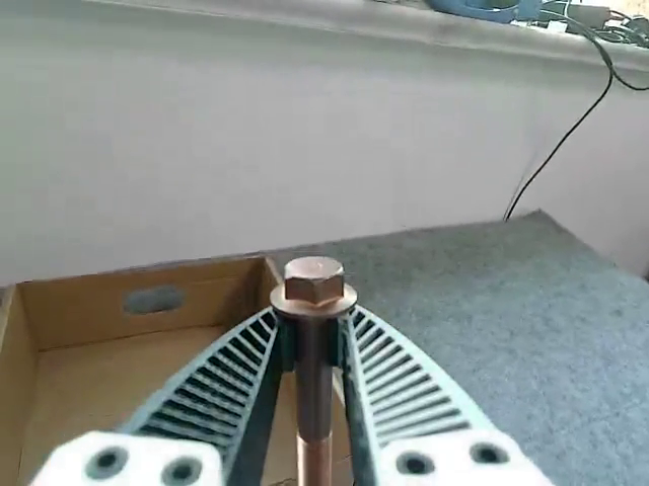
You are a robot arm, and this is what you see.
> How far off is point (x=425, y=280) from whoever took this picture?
approx. 52.4 cm
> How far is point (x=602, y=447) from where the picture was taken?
approx. 35.2 cm
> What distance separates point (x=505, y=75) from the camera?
approx. 54.4 cm
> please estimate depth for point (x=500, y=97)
approx. 56.1 cm
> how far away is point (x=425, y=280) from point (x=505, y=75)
approx. 26.2 cm
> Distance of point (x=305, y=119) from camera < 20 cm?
no
